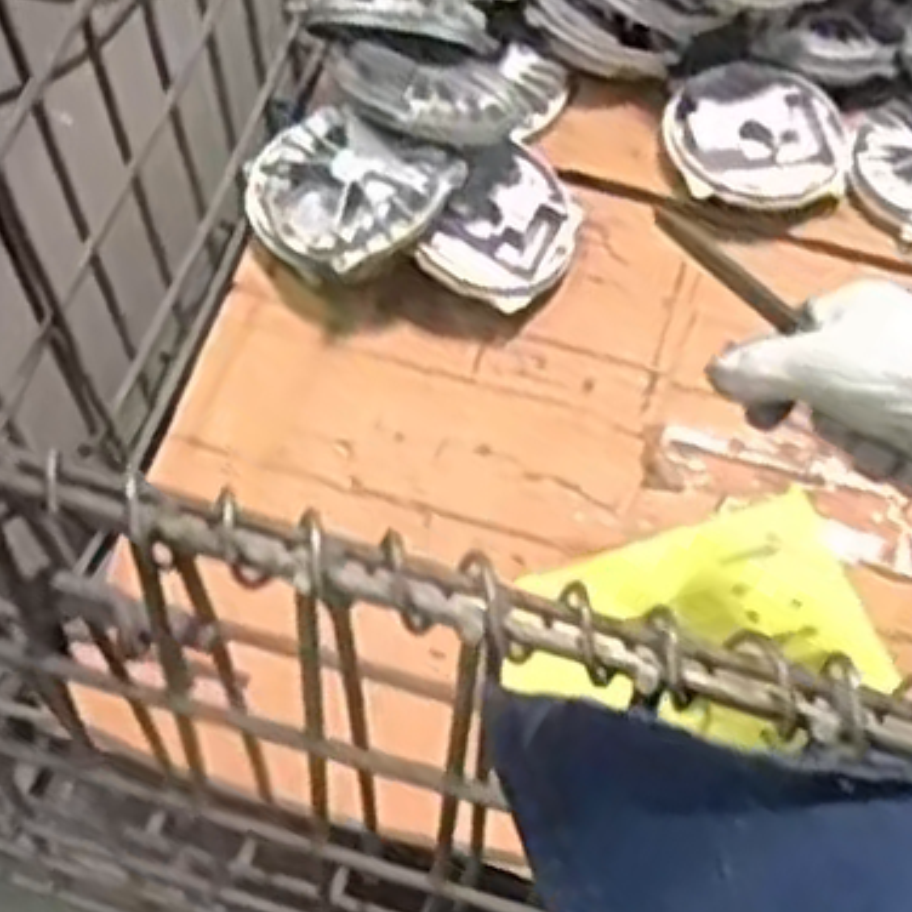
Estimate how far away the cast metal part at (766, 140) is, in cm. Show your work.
Edge pixels: (660, 139), (850, 139)
Physical size: about 11.6 cm
Size in pixels = 850 - 660 = 190 px
Focal length: about 1490 px
Depth = focal length * physical size / size in pixels = 1490 * 11.6 / 190 = 91.0 cm
